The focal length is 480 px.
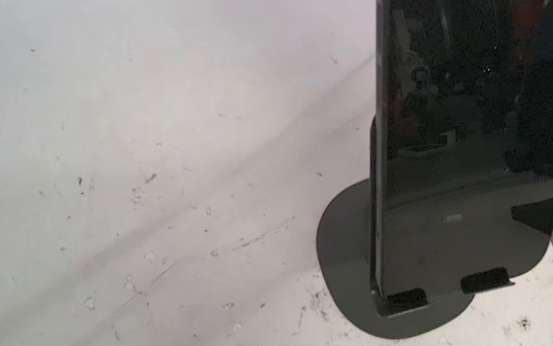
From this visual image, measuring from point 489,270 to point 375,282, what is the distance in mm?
47

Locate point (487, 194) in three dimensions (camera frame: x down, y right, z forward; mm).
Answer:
(7, 73, 158)

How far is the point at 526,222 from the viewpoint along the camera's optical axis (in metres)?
0.168

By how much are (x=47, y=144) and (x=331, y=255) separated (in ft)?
0.520

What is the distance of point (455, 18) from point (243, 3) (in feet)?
0.684

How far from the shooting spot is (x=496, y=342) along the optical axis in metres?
0.215

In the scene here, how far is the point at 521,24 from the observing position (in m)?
0.130

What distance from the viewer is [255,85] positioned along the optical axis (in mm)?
291

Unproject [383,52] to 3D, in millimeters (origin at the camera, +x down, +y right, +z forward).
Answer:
(-28, 29, 129)

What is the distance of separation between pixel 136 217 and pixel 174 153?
3.8 cm

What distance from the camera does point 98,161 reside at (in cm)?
27.6

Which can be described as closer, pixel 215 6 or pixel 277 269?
pixel 277 269

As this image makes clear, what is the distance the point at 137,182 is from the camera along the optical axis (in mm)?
269

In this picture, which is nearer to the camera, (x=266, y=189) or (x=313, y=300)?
(x=313, y=300)

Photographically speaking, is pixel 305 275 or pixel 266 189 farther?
pixel 266 189

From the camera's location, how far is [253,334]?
0.228 metres

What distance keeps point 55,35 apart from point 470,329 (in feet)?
0.901

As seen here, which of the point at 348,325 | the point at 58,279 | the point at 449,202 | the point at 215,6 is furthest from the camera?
the point at 215,6

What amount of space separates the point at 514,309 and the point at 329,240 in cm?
10.0

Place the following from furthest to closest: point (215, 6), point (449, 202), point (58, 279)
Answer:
point (215, 6) > point (58, 279) > point (449, 202)

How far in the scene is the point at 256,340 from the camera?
0.741 feet

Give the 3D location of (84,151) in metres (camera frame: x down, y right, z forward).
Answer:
(-0.007, -0.097, 0.279)

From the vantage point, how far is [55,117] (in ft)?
0.951
